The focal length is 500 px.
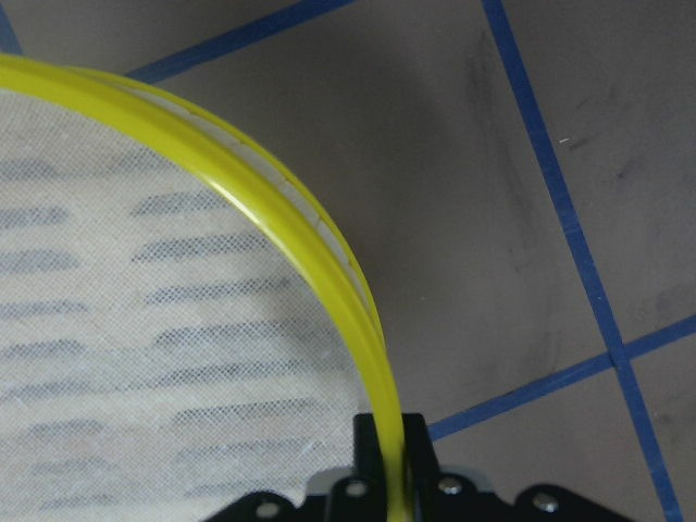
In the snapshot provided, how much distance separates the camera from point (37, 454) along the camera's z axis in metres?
0.17

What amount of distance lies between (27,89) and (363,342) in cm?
9.8

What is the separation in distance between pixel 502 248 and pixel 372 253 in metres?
0.07

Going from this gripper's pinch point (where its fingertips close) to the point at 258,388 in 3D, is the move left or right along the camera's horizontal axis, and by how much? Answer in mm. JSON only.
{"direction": "left", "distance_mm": 42}

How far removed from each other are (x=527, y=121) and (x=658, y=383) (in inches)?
6.61

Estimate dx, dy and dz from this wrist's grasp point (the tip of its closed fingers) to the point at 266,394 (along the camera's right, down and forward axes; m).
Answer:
(-0.040, -0.015, 0.005)

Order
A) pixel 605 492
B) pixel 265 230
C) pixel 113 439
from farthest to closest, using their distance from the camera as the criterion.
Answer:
1. pixel 605 492
2. pixel 113 439
3. pixel 265 230

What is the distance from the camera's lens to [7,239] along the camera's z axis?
0.499ft

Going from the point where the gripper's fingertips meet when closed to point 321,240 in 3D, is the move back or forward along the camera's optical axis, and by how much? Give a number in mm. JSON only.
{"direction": "back", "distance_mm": 35}

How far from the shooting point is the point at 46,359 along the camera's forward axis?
161 mm

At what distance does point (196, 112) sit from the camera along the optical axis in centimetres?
12.7

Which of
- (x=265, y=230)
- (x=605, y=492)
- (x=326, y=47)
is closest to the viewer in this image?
(x=265, y=230)

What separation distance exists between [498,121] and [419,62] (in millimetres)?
53

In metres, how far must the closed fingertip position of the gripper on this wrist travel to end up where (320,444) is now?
0.02

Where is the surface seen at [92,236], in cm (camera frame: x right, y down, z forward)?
(-7.8, -0.6, 15.0)

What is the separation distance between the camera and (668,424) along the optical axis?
0.29 meters

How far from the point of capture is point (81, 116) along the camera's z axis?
0.14 m

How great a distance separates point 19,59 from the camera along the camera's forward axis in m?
0.12

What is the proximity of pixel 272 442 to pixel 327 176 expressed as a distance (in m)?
0.15

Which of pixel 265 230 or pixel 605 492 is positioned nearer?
pixel 265 230

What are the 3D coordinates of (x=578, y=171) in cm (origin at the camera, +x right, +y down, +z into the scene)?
(12.2, -4.7, 27.4)

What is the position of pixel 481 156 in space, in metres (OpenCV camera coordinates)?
(0.068, -0.055, 0.271)

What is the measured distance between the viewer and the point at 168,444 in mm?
167

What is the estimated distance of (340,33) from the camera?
0.26 metres

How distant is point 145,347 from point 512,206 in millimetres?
199

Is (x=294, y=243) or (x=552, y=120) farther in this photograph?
(x=552, y=120)

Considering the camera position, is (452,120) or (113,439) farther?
(452,120)
